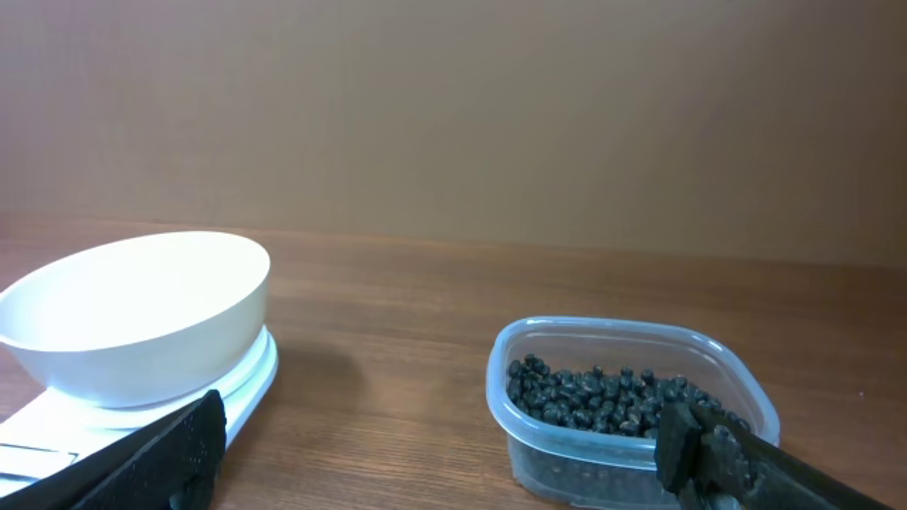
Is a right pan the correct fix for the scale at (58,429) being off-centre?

no

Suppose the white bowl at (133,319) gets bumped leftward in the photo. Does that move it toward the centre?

no

